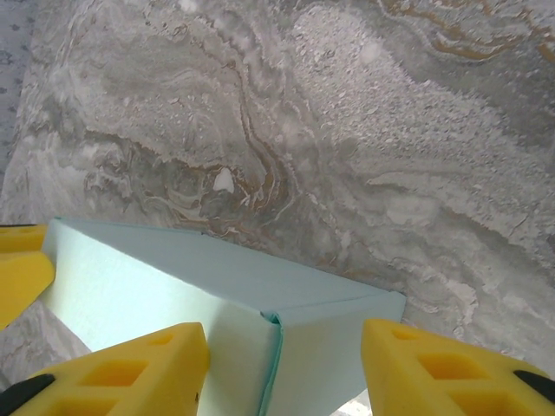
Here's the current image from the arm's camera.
Query: Tell me how much more distant the point at x=406, y=54 is than the point at x=196, y=330.
Result: 9.0 cm
Query: please estimate depth for the box at x=148, y=287
Result: 11.6 cm
Query: If I'm looking through this camera, how far away is the point at x=13, y=356?
Result: 44.3 cm
Query: In three-dimensional space, how far apart are the box at x=148, y=287 and the point at x=196, y=330?
Result: 3.7 cm
Query: Find the depth of the point at x=174, y=213.
Result: 27.7 cm
Query: Out of the point at x=70, y=302 and the point at x=480, y=355, which is closer in?
Result: the point at x=480, y=355
Query: Could you estimate how far the point at x=387, y=284 is from the camera?
Result: 16.9 cm
